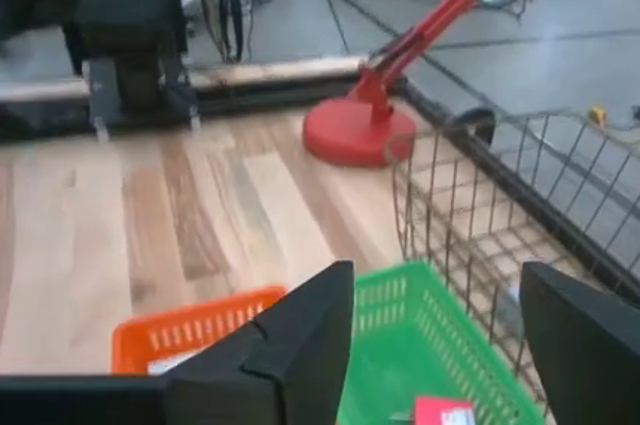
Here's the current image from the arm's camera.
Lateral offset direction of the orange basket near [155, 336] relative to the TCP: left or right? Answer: left
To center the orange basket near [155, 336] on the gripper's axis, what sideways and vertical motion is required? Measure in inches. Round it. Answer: left 7 in / down 6 in
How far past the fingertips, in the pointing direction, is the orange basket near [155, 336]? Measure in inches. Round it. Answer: 7 in
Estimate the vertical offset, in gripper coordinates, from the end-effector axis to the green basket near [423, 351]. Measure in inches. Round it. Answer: down 7 in
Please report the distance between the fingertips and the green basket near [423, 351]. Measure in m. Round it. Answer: 0.28 m
